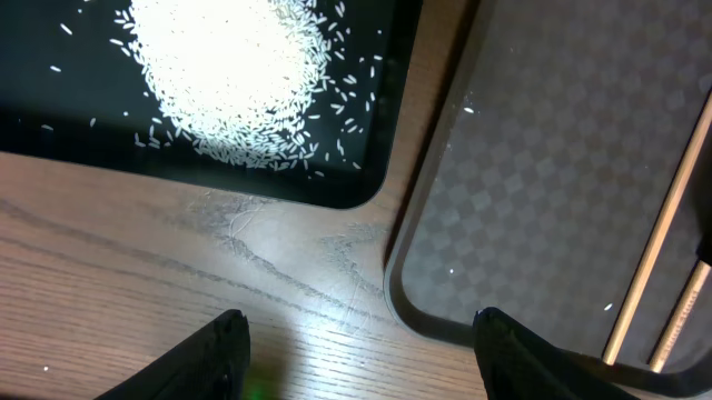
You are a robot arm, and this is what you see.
From the camera, how far is pixel (x=523, y=261) (centimetres)? Roughly is fine.
=> 27 centimetres
Which of these is closer to the viewer: pixel (x=152, y=155) or pixel (x=138, y=361)?
=> Pixel (x=152, y=155)
From the viewpoint of this shot, is pixel (x=92, y=165) under 9.9 centimetres away?
=> No
Quick one: depth of pixel (x=330, y=228) (centimetres)? Roughly is fine.
=> 25 centimetres
How far into the scene is pixel (x=522, y=250), counting from the camera (centimetres)? Roughly is fine.
=> 26 centimetres
What is the distance between the camera and pixel (x=609, y=179) (centimetres)? Roughly is fine.
=> 26 centimetres
Kindly provide the distance between pixel (x=330, y=228) and pixel (x=522, y=250). (in centimetres) Roughly is fine.
=> 14 centimetres
Give the 3D distance separating pixel (x=523, y=261) and pixel (x=92, y=165). (in centimetres) Roughly is fine.
=> 29 centimetres
